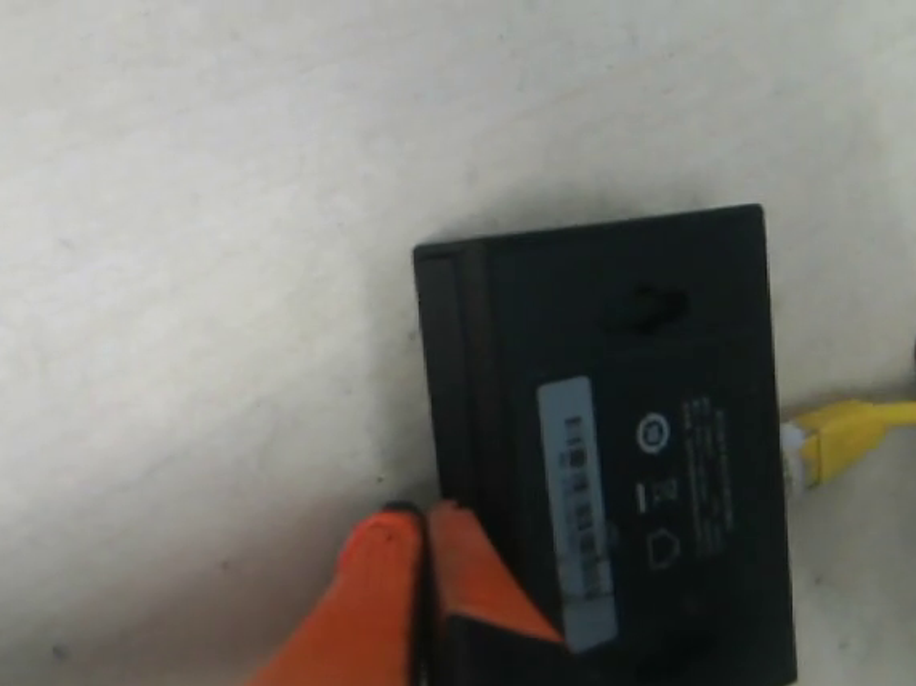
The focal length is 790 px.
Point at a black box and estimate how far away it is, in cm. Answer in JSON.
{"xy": [600, 356], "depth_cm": 10.9}
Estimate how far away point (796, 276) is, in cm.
16.1
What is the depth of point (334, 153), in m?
0.119
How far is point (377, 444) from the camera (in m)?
0.125
